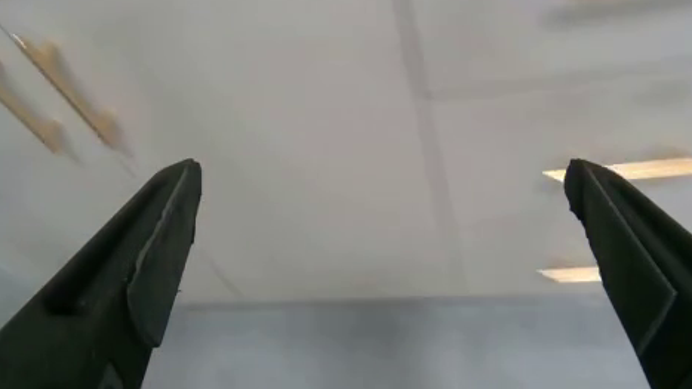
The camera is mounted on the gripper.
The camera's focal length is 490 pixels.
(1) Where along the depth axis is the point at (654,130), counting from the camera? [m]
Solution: 0.512 meters
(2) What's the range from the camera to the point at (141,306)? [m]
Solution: 0.090 meters
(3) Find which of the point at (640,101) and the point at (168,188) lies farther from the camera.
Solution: the point at (640,101)
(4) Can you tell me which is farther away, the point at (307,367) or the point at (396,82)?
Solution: the point at (307,367)
